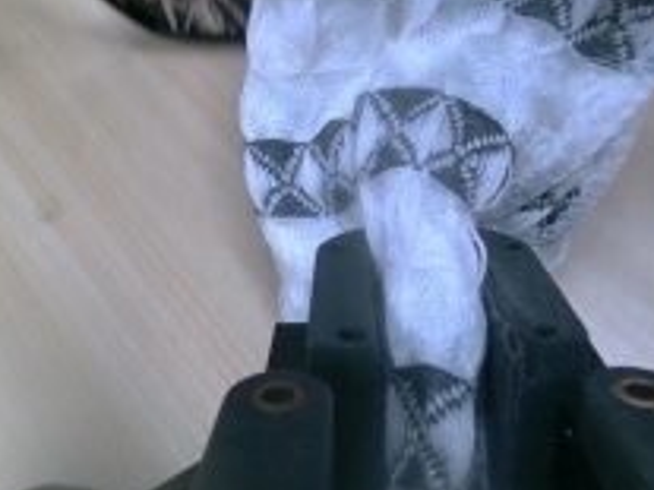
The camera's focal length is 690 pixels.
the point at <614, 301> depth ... 127 mm
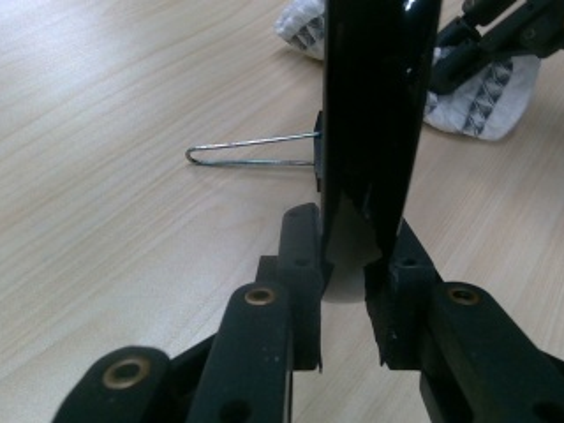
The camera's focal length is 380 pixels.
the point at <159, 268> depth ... 182 mm
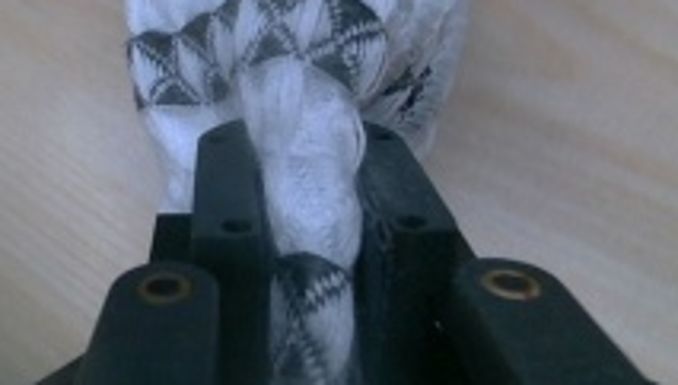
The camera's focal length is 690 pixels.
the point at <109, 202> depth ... 145 mm
